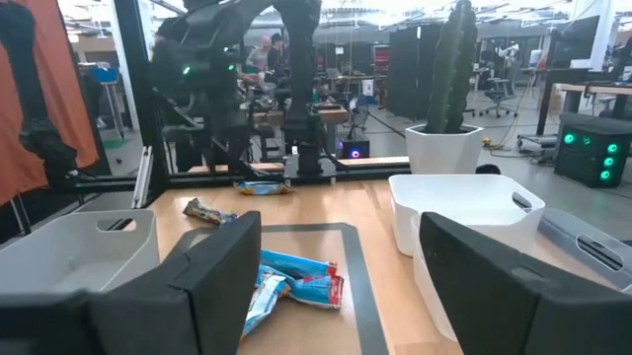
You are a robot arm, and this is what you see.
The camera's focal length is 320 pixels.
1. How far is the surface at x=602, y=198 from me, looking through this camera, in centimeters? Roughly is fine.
267cm
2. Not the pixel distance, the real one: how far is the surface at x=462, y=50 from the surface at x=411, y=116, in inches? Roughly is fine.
172in
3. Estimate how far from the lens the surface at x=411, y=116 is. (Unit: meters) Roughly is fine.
4.75m
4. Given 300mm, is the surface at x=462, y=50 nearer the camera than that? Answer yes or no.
no
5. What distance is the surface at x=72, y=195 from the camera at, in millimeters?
789mm
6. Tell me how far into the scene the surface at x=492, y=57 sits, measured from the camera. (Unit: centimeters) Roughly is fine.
461cm
